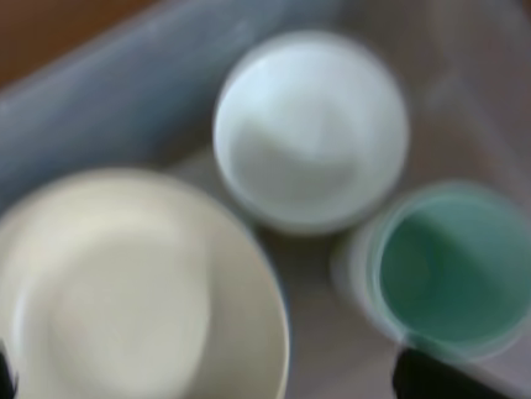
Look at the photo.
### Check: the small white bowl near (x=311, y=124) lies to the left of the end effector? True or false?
false

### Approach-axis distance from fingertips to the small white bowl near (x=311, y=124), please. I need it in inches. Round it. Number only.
9

